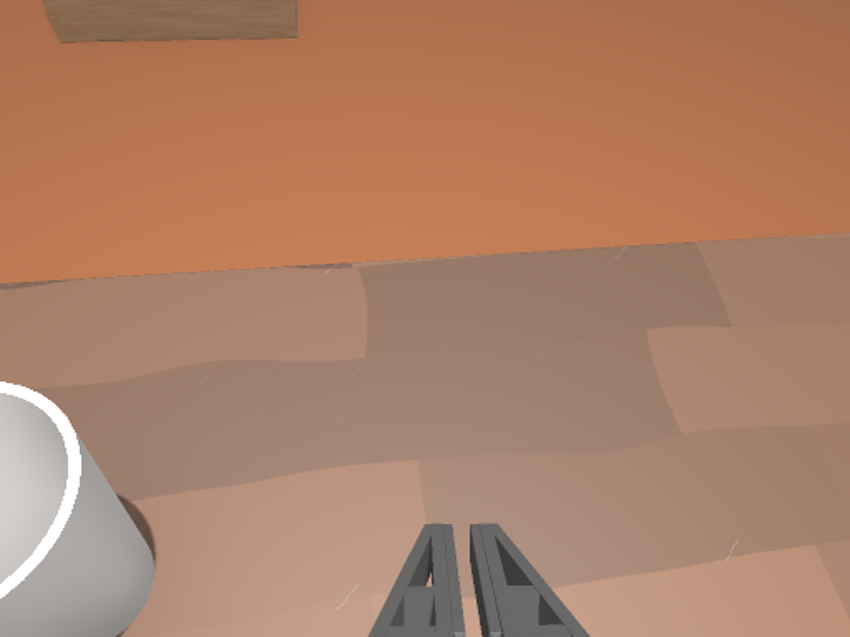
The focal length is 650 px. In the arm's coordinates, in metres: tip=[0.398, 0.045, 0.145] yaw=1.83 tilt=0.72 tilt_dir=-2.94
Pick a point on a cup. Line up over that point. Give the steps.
Cup: at (83, 543)
Going straight down, the gripper lands at: (426, 624)
Offset right in the image ≈ -0.099 m
Offset up in the image ≈ 0.008 m
Image right, in the arm's axes = (cos(yaw), sin(yaw)) = (cos(1.83), sin(1.83)) = (-0.256, 0.967)
Image up, in the arm's axes = (-sin(yaw), cos(yaw)) = (-0.967, -0.256)
Move = offset right × image right + offset up × image up = -0.099 × (-0.256, 0.967) + 0.008 × (-0.967, -0.256) = (0.018, -0.098) m
Goal = tip + move = (0.398, 0.045) + (0.018, -0.098) = (0.416, -0.053) m
Distance to move = √(0.018² + (-0.098)²) = 0.100 m
Lined up before moving (within 0.02 m)? 0.100 ≥ 0.02, so no
